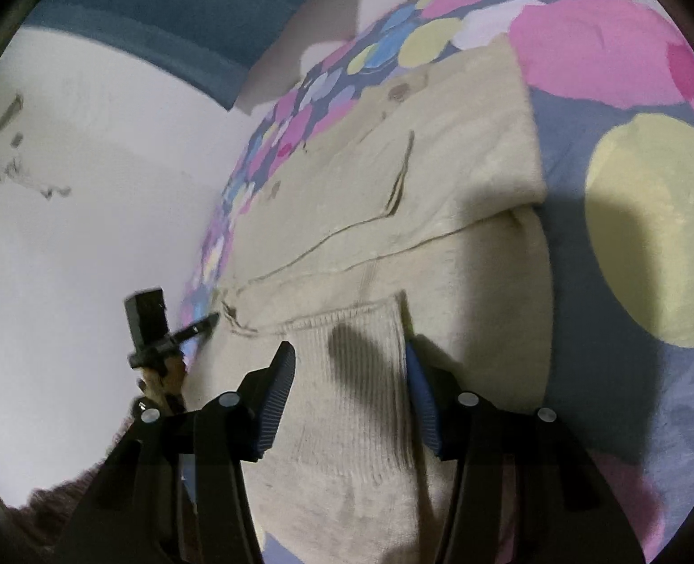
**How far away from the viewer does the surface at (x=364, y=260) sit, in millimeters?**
170

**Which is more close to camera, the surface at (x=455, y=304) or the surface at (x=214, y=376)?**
surface at (x=455, y=304)

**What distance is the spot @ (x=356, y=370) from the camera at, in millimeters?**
141

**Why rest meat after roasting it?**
Resting lets the juices settle back into the meat so it stays moist.

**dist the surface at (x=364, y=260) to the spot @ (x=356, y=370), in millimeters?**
67

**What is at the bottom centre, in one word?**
Gripper

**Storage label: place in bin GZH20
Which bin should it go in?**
It should go in bin GZH20.

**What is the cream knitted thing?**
A piece of clothing, likely a sweater

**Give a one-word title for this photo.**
Folding

